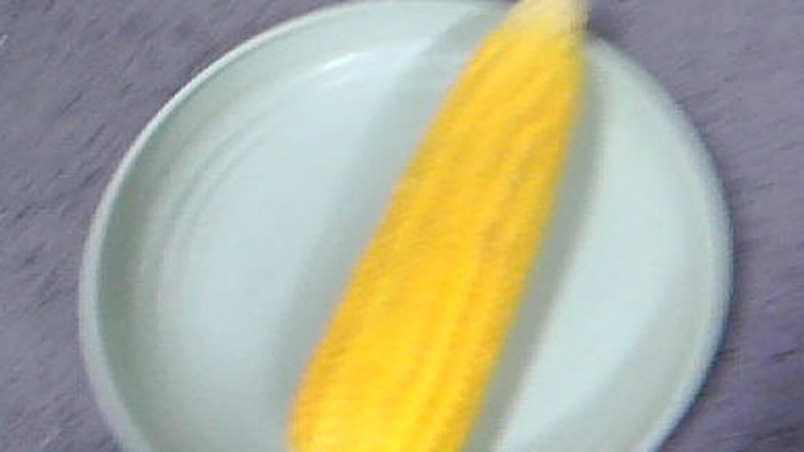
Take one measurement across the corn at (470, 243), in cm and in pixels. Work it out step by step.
Real span ≈ 4.5 cm
Edges: (388, 204), (527, 270)
Span in the image = √((527 − 388)² + (270 − 204)²) = 154 px
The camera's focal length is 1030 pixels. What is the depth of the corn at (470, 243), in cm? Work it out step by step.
Distance from the camera = focal length × real span ÷ span in the image = 1030 × 4.5 ÷ 154 = 30.1 cm
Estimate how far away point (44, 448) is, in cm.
31.8
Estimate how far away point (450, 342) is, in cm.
28.1
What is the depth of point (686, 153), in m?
0.336
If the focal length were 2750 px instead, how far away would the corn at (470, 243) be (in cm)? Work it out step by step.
Distance from the camera = focal length × real span ÷ span in the image = 2750 × 4.5 ÷ 154 = 80.4 cm
